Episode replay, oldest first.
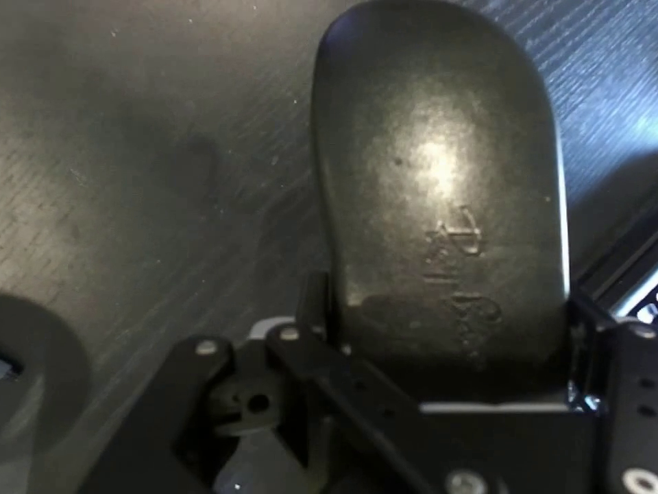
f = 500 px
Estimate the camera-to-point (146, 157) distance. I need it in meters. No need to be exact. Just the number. 0.27
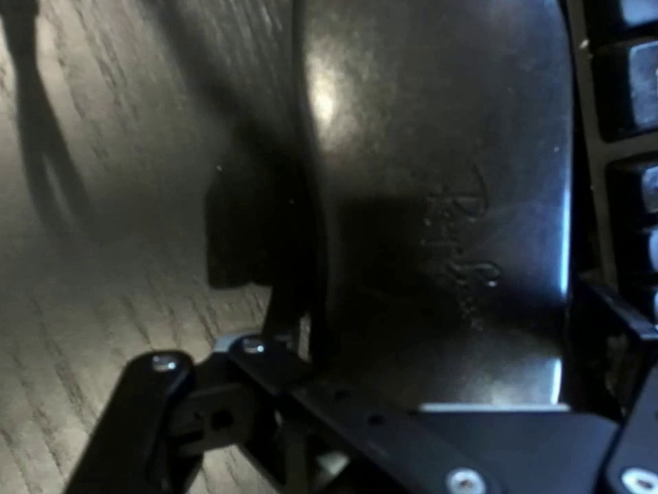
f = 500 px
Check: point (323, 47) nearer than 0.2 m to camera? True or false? true
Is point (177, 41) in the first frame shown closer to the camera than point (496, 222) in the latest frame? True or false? false
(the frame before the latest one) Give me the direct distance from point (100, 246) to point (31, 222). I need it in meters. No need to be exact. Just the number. 0.03
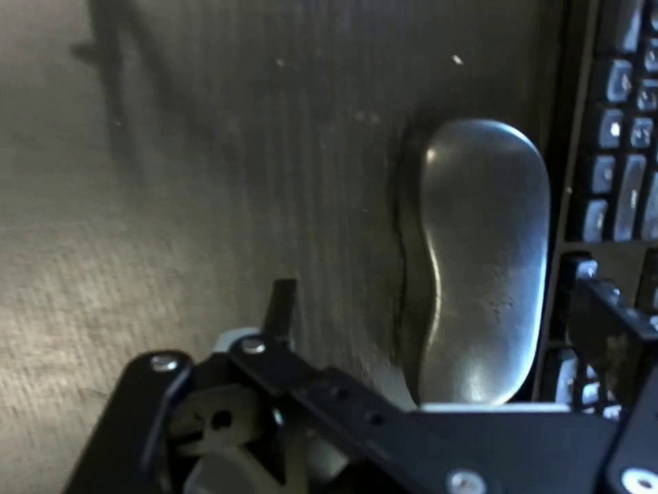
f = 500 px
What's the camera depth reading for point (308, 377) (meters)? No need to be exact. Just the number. 0.10
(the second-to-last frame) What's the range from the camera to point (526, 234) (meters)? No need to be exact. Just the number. 0.13
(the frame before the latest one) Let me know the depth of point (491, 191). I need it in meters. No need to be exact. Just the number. 0.12
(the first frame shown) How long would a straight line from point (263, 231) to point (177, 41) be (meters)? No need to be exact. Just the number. 0.11
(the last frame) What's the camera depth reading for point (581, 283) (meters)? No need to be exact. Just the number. 0.15
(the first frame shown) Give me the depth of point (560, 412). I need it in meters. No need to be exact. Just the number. 0.09
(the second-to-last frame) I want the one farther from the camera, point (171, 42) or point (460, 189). point (171, 42)
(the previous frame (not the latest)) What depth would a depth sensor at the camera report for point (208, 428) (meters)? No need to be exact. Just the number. 0.11
